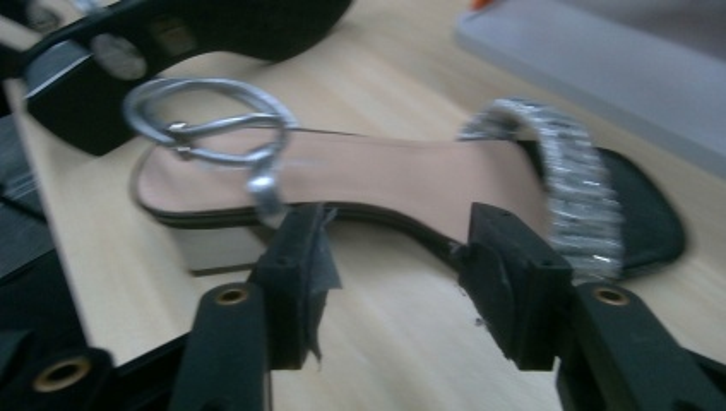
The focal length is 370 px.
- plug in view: no
- depth to pixel column 435, row 288: 18 cm
- closer: pixel column 184, row 45 or pixel column 374, row 279: pixel column 374, row 279
- pixel of the flat sandal: column 411, row 194
